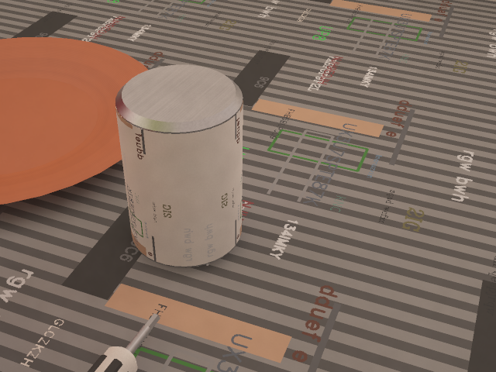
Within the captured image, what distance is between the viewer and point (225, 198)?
0.41m

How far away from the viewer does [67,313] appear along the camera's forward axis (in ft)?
1.32

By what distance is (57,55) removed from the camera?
25.02 inches

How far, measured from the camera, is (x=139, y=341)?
372 mm

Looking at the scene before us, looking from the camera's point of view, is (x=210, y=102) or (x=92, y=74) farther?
(x=92, y=74)

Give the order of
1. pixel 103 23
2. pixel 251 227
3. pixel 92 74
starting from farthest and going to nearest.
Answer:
pixel 103 23 → pixel 92 74 → pixel 251 227

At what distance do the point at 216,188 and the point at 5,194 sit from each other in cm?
16.3

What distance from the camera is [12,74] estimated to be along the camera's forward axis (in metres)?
0.62

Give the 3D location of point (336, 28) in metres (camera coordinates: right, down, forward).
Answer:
(0.094, -0.168, 0.719)

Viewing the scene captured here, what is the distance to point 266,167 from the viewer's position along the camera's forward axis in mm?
521

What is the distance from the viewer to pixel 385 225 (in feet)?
1.54

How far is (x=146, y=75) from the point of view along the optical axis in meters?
0.41

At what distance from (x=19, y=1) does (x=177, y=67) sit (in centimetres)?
43.2

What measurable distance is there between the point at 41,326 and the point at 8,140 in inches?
7.82

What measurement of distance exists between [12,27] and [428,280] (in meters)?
0.51

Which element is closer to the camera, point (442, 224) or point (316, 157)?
point (442, 224)

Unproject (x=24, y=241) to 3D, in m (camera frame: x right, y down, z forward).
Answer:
(-0.149, 0.037, 0.452)

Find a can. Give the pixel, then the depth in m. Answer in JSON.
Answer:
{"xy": [182, 163], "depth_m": 0.379}
